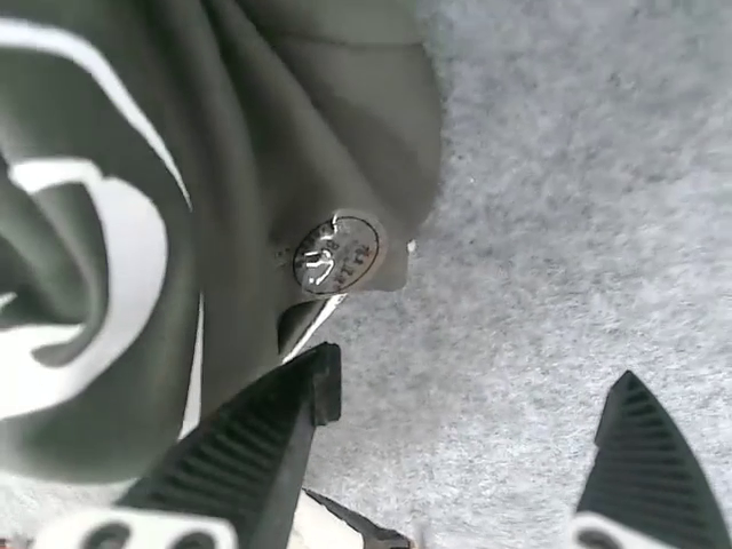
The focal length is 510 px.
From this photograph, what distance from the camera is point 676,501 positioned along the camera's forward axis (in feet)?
0.260

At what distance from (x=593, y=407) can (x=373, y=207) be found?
0.136 metres

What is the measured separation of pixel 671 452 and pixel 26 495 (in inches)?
13.03

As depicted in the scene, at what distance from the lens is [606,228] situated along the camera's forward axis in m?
0.174

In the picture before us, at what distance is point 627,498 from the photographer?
8.2 centimetres

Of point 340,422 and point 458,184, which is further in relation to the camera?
point 340,422

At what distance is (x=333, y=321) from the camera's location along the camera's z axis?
20.4 centimetres

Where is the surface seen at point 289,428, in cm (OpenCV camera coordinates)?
(-1.7, 3.0, 10.0)

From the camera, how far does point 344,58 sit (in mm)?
150

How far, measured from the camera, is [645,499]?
0.081 m

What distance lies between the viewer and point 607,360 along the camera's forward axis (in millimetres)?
205

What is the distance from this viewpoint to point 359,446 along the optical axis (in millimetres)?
244

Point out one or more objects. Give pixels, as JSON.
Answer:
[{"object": "olive shirt", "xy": [160, 173]}]

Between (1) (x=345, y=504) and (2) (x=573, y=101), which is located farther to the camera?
(1) (x=345, y=504)

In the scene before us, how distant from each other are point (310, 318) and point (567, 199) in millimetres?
94

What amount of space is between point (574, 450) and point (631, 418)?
0.150m

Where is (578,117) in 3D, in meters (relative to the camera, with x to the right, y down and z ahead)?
(0.061, -0.047, 0.155)

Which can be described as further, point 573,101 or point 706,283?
point 706,283
